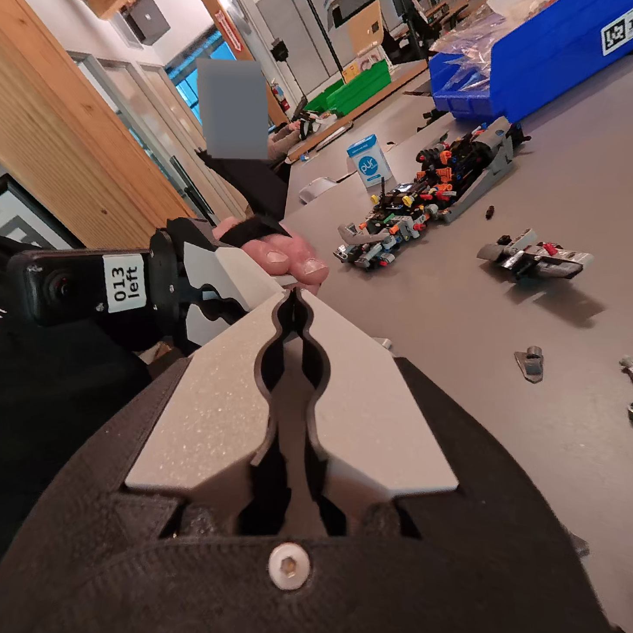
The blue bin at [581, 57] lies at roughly 0.458 metres from the camera.
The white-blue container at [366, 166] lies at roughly 0.600 metres from the camera.
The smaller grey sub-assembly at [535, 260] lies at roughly 0.255 metres from the camera.
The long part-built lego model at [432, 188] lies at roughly 0.428 metres from the camera.
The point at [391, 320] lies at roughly 0.323 metres from the camera.
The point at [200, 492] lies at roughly 0.061 metres from the camera.
